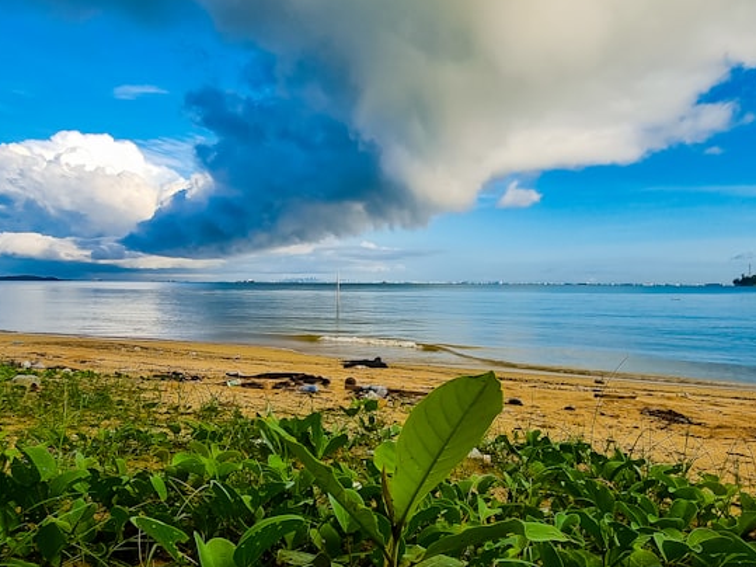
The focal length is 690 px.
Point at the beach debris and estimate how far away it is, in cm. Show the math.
Pixel: (275, 379)
Opposite edges: (225, 381), (328, 379)
Span in the image = sqrt((328 - 225)^2 + (381 - 379)^2) = 103 px
Physical span: about 70.0 cm
Depth = focal length * physical span / span in the image = 690 * 70.0 / 103 = 468.9 cm
